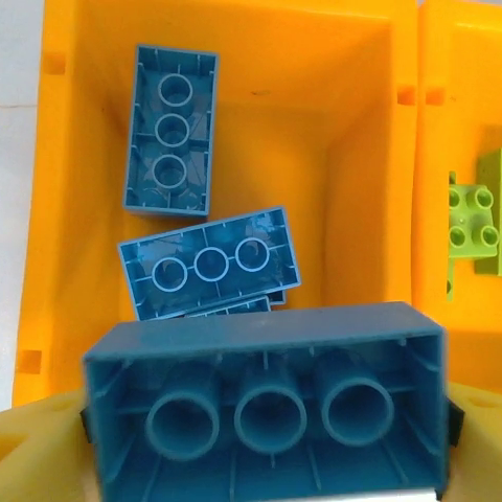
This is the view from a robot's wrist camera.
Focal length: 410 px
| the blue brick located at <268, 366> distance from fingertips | 0.021 m |
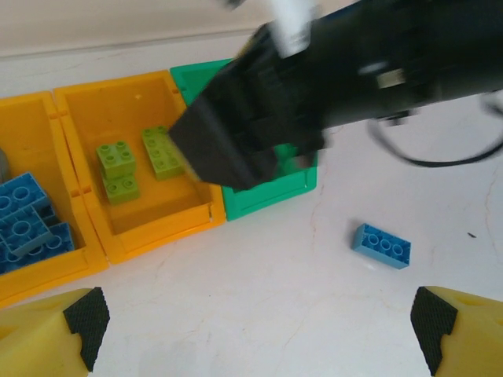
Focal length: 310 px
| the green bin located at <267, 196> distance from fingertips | 0.256 m |
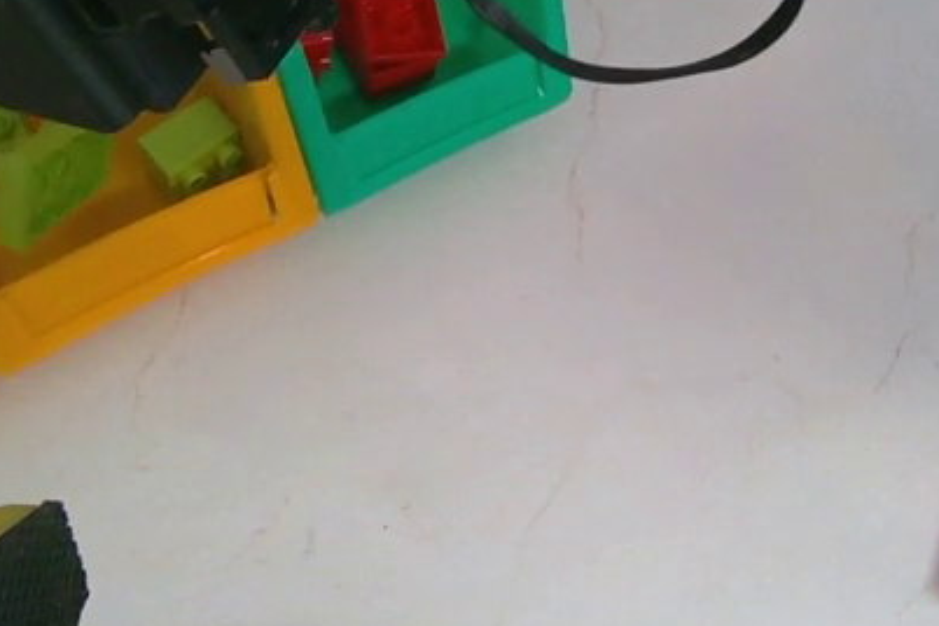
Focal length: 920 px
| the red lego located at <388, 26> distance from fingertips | 0.298 m |
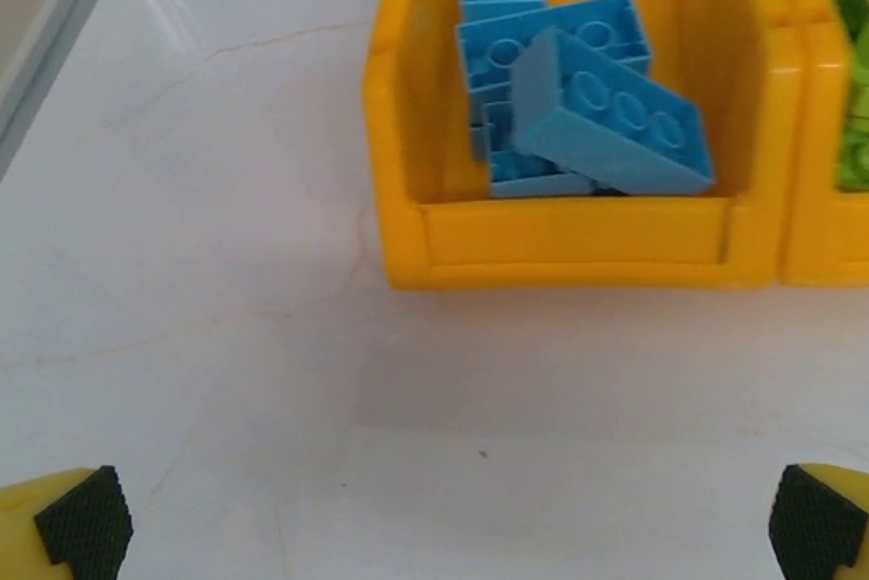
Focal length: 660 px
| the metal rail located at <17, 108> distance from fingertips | 0.355 m |
